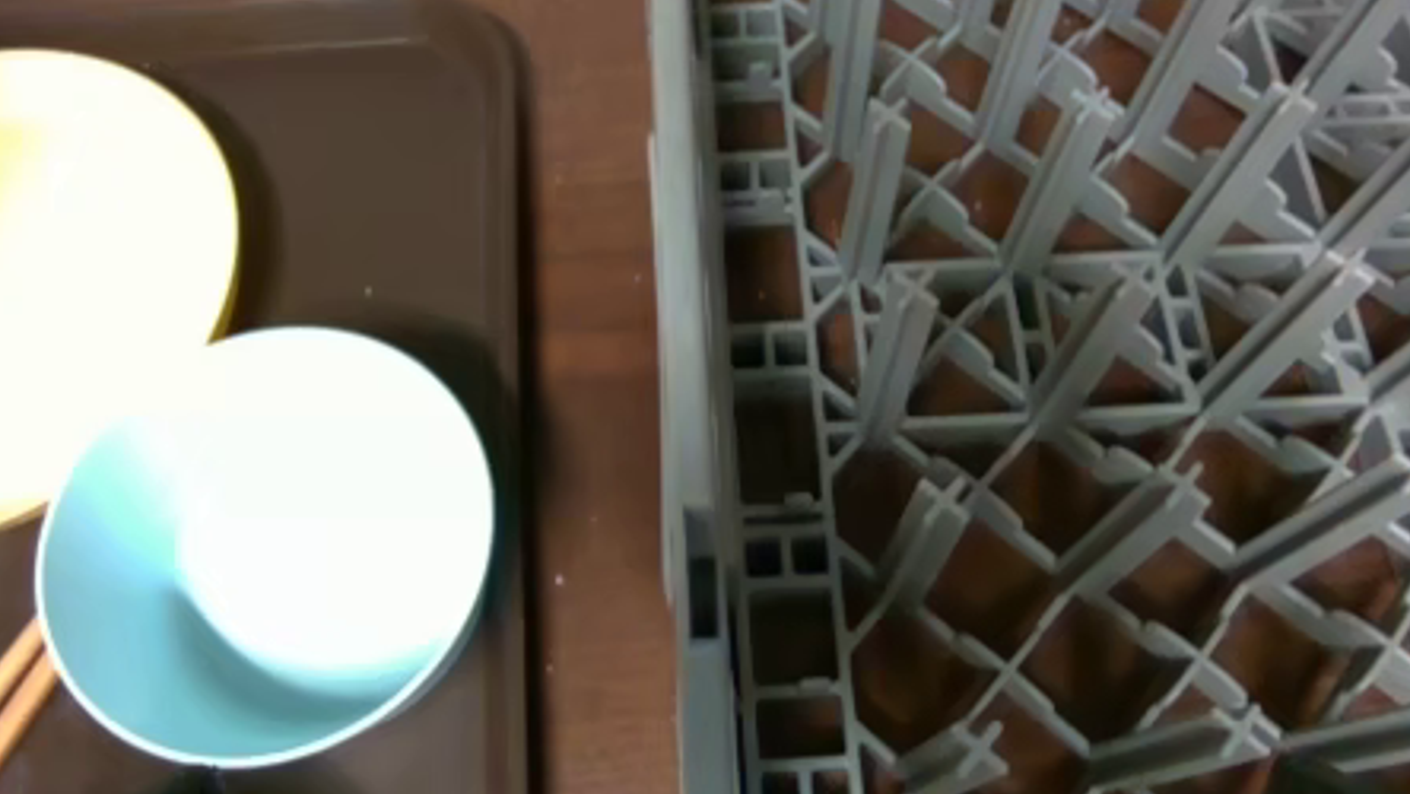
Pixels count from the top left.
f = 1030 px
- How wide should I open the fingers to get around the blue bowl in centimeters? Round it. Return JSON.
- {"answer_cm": 12}
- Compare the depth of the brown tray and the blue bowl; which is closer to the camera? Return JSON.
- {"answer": "blue bowl"}
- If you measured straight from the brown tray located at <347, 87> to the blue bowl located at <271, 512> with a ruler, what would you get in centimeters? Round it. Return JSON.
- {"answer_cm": 17}
